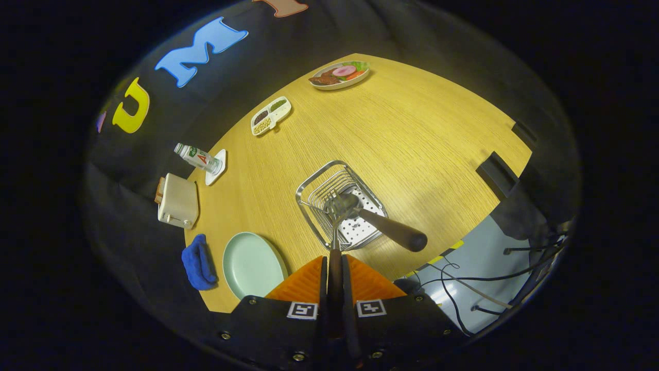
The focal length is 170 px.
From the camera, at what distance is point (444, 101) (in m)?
0.262

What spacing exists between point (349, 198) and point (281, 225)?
15.1 cm

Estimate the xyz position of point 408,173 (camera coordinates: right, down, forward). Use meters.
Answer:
(0.116, -0.033, 0.244)

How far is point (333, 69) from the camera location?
451mm

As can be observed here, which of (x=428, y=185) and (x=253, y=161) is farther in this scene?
(x=253, y=161)

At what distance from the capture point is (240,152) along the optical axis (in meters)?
0.496

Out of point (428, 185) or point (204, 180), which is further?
point (204, 180)

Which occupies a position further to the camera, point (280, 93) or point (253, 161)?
point (280, 93)

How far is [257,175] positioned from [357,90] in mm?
383

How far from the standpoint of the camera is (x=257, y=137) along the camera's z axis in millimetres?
486

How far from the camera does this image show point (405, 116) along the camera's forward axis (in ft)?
0.948

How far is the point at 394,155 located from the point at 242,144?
0.509m

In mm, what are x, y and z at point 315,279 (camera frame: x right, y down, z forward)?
(-13, 69, 101)

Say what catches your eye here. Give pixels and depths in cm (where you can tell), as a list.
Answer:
- counter [422, 133]: 25.9 cm
- utensil [335, 226]
- wire cutlery holder [314, 182]
- pale green plate [252, 265]: 29.4 cm

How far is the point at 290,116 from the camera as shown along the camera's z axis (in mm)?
456

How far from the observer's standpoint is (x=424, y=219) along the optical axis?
20.8cm

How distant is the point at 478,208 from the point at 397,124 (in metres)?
0.227

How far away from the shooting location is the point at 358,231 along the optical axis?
0.767 ft
